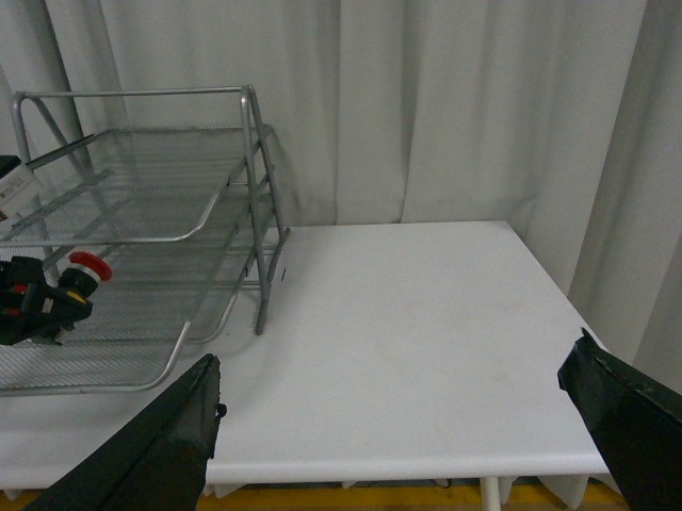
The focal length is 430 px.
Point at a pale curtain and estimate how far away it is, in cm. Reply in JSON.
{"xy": [448, 106], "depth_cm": 64.3}
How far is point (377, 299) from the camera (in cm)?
57.0
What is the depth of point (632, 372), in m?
0.083
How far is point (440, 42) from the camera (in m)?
0.595
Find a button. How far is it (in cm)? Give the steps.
Position in the image: (97, 262)
Edge pixels: (73, 252), (111, 275)
Size in the image = √((111 - 73)² + (275 - 252)²) = 44 px
Real size ≈ 4.3 cm
Distance = focal length · real size / size in the image = 430 · 4.3 / 44 = 42.0 cm
